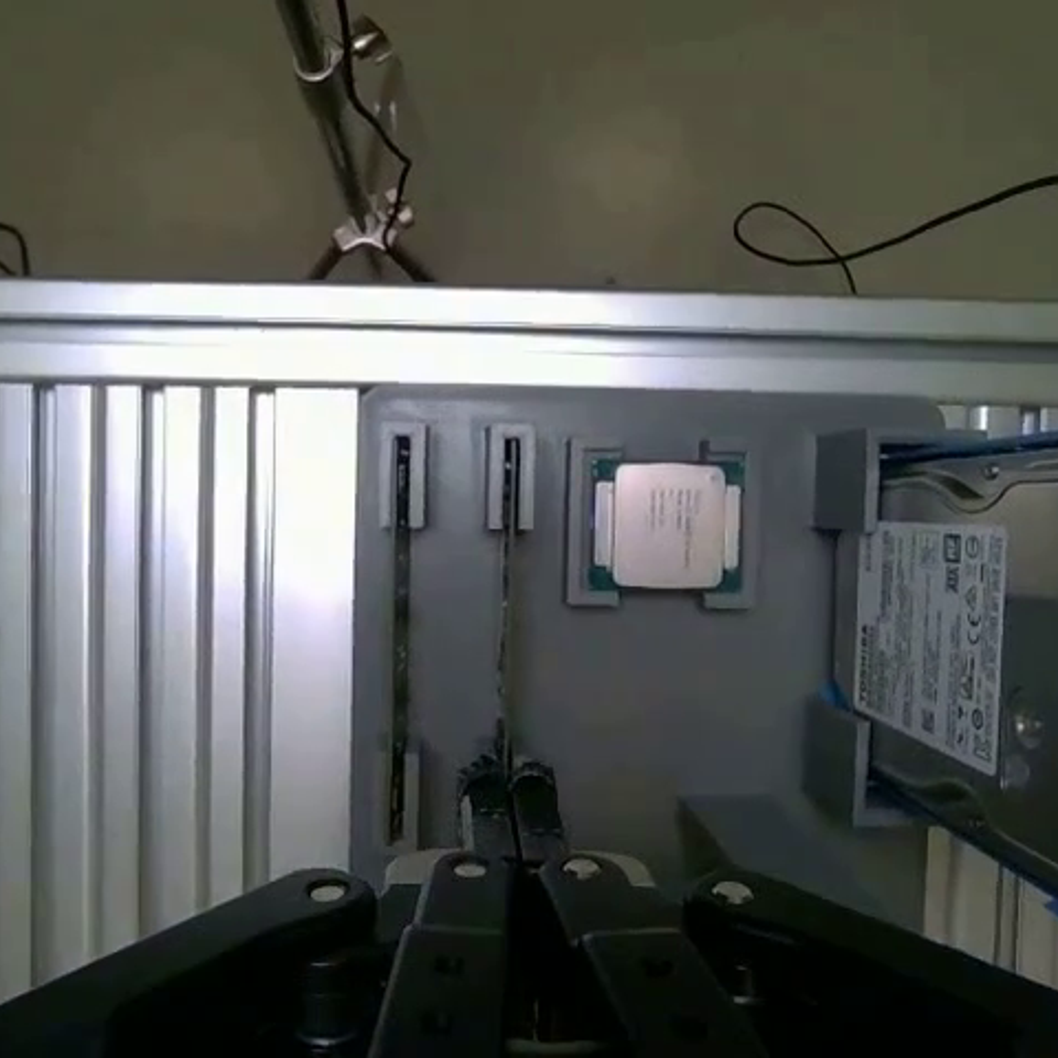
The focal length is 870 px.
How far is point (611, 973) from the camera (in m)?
0.081
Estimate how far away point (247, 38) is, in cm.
113.8
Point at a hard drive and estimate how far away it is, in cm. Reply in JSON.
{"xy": [990, 596], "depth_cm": 21.3}
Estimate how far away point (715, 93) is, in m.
1.166
